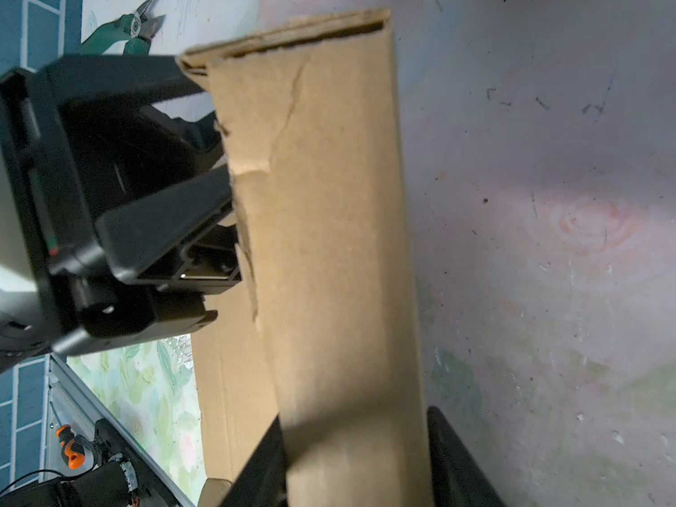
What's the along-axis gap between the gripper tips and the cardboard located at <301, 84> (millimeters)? 11 mm
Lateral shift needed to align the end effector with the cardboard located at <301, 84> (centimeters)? left 1.2 cm
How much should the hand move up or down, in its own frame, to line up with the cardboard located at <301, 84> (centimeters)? up 8.8 cm
